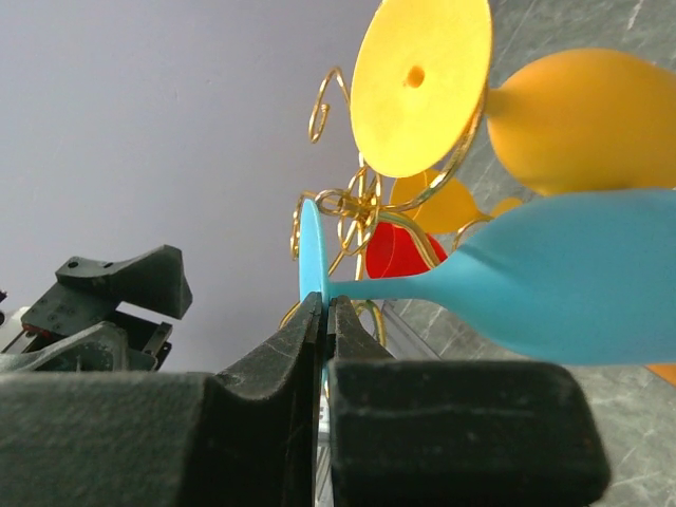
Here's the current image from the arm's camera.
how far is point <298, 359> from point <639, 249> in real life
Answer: About 5.0 inches, straight-line.
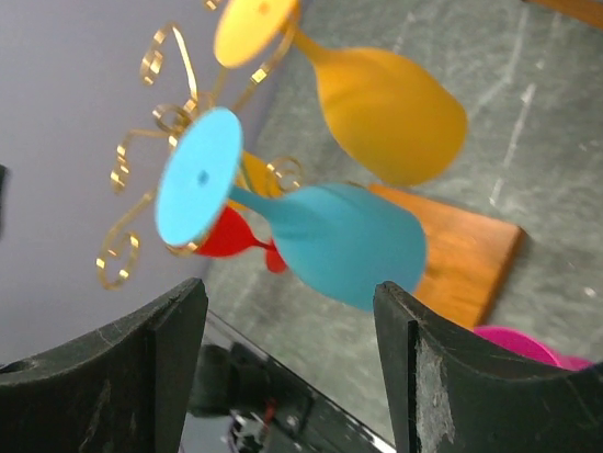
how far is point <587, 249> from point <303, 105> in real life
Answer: About 20.6 inches, straight-line.
